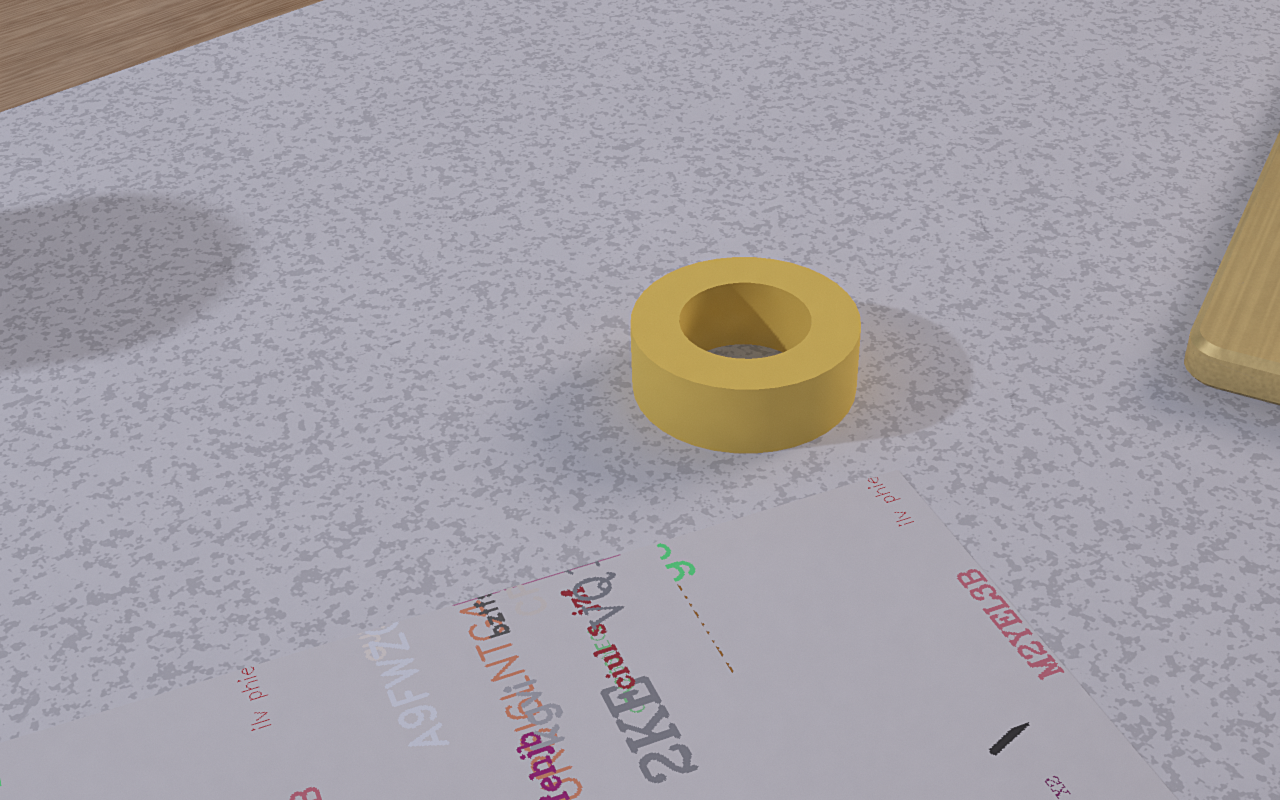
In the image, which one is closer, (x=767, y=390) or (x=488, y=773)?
(x=488, y=773)

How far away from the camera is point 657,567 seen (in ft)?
1.14

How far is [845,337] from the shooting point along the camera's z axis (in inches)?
15.02

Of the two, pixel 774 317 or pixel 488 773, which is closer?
pixel 488 773

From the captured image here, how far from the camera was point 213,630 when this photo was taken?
337 mm

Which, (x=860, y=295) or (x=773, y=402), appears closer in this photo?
(x=773, y=402)

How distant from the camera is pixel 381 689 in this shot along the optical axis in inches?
12.70

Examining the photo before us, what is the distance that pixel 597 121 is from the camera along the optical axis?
1.670 ft

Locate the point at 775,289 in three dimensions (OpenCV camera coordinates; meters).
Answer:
(0.034, -0.027, 0.399)

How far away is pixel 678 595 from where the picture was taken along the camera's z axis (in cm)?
34.1

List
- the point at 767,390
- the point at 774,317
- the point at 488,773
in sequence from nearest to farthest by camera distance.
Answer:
the point at 488,773, the point at 767,390, the point at 774,317

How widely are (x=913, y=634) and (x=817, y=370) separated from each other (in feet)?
0.23

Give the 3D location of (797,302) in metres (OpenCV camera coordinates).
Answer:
(0.039, -0.024, 0.396)

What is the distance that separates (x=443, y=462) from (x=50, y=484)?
9.2 cm

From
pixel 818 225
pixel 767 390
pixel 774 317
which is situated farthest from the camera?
pixel 818 225

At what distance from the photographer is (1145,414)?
386 mm

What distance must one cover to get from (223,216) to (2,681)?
180 mm

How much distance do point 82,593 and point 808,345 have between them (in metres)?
0.17

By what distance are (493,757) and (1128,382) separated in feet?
0.61

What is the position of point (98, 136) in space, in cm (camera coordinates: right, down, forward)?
(-17.1, -8.3, 50.9)

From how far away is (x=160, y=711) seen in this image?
1.048 feet

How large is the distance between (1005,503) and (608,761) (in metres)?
0.11

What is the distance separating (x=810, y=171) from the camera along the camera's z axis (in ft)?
1.58
